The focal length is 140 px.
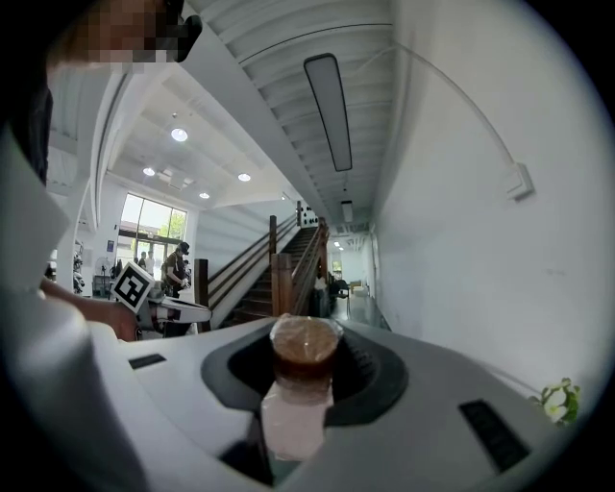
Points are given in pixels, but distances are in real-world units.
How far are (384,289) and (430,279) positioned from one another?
77.39 inches

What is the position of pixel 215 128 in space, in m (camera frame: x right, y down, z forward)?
(-3.020, -3.827, 3.353)

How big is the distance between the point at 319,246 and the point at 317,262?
392mm

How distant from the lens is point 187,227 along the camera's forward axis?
6135 mm

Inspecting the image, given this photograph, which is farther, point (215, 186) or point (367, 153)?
point (215, 186)

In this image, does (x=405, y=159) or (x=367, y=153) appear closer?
(x=405, y=159)

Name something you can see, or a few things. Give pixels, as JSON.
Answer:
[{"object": "small bottle", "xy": [298, 415]}, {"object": "brown cap", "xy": [306, 345]}]

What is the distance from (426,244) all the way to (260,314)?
2336 millimetres

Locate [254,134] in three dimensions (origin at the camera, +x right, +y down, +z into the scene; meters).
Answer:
(-0.546, -1.113, 1.151)

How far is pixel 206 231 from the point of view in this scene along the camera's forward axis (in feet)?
6.743

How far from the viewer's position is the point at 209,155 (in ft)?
14.583

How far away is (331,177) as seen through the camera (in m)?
2.315

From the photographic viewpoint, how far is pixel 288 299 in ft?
4.378

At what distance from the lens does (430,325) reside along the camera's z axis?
80.2 cm

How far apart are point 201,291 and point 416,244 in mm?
2678

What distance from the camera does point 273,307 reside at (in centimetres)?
135.3

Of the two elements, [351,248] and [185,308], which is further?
[351,248]

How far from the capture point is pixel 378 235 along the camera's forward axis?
3.119 meters
